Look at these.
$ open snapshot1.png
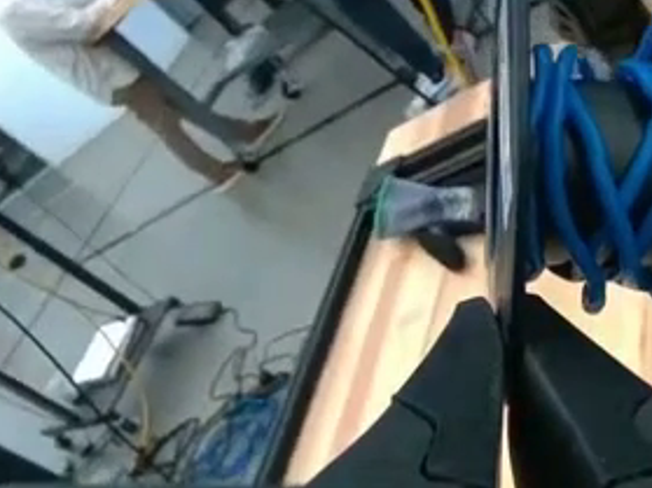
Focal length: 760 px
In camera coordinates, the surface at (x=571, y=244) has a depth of 0.4 ft.
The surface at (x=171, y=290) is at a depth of 11.3 ft.
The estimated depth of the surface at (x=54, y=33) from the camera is 10.4 ft.
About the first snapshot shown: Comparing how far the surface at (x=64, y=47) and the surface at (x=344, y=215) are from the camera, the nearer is the surface at (x=344, y=215).
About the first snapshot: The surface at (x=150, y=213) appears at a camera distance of 14.5 ft.
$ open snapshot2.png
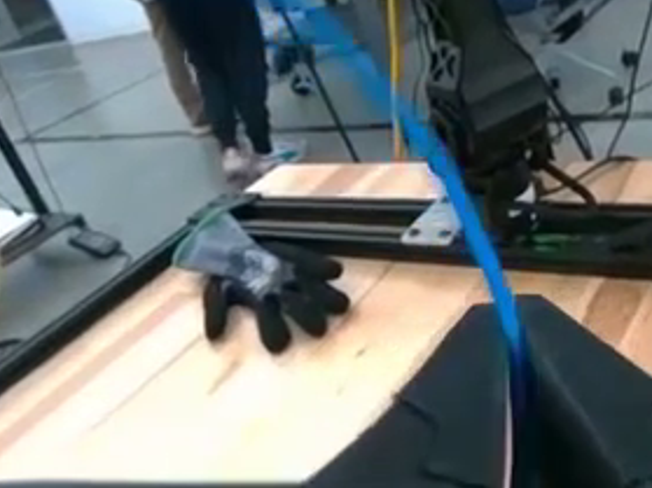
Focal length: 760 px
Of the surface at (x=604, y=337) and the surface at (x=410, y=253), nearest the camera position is the surface at (x=604, y=337).
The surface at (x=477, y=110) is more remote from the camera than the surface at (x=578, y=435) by 1.5 ft.
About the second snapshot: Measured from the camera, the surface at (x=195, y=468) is 1.7 ft away.
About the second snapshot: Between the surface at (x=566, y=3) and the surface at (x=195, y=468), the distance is 9.6 ft.
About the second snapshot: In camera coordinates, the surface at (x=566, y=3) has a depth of 9.8 ft.
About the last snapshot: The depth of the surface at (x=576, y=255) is 1.8 ft.
